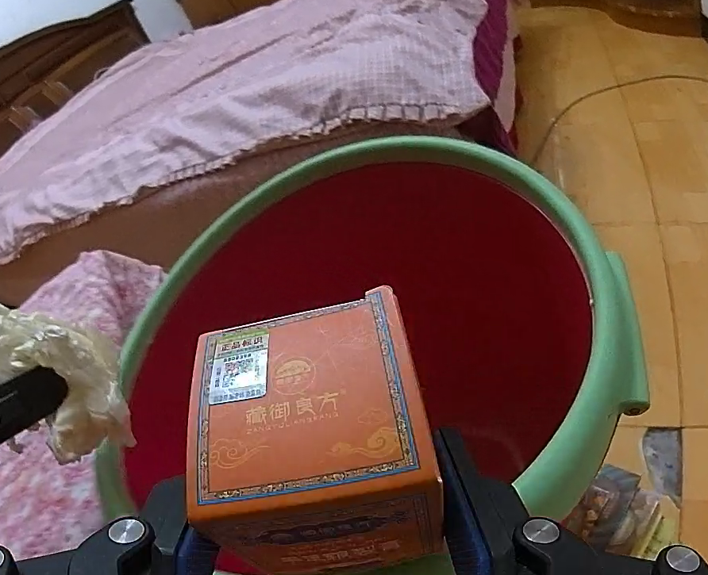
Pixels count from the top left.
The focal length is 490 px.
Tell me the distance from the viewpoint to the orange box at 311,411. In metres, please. 0.082 m
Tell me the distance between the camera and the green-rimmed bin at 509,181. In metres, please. 0.224 m
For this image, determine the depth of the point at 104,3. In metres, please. 2.435 m
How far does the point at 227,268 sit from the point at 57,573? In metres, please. 0.239 m
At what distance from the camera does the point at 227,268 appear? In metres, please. 0.290 m
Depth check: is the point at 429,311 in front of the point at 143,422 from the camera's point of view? No
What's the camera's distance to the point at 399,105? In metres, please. 0.626 m
